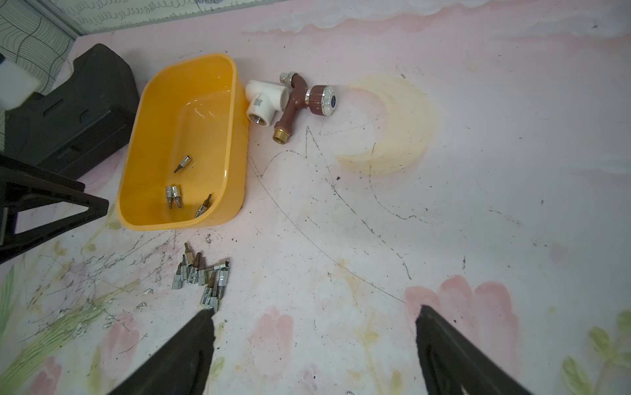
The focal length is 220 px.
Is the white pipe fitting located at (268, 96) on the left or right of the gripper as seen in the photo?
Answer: My answer: left.
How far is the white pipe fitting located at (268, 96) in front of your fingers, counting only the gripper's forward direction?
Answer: 288 mm along the approach axis.
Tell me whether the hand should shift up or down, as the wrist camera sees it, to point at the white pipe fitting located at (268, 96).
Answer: Up, in the camera frame.
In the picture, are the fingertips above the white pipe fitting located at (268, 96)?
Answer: No.
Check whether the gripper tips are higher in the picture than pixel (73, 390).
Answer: Yes.
